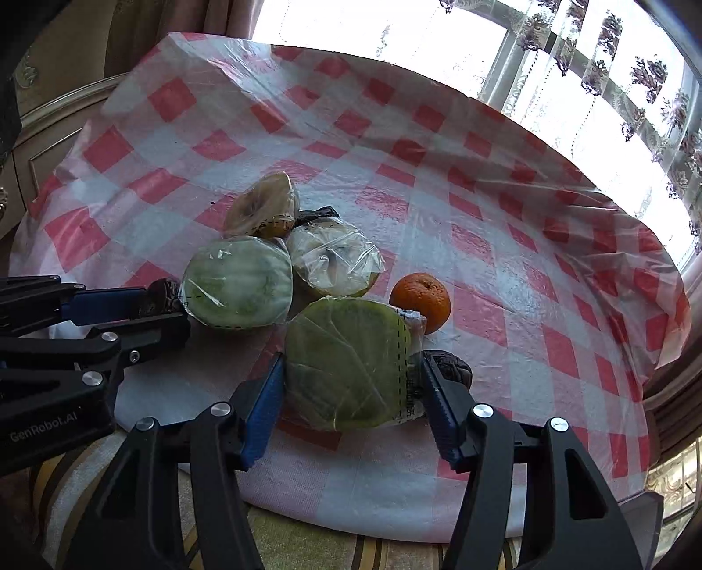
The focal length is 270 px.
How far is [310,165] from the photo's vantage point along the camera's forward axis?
0.311 meters

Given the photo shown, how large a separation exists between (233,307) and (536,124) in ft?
2.361

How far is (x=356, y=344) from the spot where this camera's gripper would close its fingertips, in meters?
0.022

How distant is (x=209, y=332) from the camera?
0.138 meters

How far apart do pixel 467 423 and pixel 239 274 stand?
0.396 feet

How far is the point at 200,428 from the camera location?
0.203ft

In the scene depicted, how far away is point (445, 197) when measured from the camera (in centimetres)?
36.1

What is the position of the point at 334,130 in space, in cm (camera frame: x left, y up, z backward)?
(3.2, 27.4, -40.4)

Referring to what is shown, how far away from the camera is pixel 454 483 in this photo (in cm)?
11.3

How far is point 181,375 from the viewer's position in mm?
116

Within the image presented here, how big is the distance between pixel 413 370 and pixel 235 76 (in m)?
0.447

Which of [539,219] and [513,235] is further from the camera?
[539,219]

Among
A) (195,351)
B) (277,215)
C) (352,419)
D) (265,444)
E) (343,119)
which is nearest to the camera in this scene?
(265,444)

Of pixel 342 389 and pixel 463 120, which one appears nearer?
pixel 342 389

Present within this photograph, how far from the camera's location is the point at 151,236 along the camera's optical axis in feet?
0.552

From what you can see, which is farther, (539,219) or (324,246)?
(539,219)

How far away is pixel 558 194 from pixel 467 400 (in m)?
0.550

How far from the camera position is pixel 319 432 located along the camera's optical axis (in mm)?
120

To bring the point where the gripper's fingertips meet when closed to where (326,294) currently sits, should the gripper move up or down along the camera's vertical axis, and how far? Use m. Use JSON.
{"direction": "up", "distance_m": 0.034}

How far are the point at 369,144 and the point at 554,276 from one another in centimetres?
36.8

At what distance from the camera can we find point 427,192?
0.350m

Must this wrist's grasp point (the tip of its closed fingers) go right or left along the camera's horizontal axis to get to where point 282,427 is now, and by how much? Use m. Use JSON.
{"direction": "left", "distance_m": 0.035}

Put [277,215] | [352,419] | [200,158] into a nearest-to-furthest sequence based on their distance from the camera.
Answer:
[352,419]
[277,215]
[200,158]

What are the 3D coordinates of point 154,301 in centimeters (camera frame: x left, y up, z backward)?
(10.3, -0.6, -11.2)

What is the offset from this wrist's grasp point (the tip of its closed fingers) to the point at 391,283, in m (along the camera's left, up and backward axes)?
(-0.028, 0.042, -0.074)

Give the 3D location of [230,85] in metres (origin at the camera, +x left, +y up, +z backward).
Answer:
(0.175, 0.293, -0.273)

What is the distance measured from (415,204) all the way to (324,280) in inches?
8.28
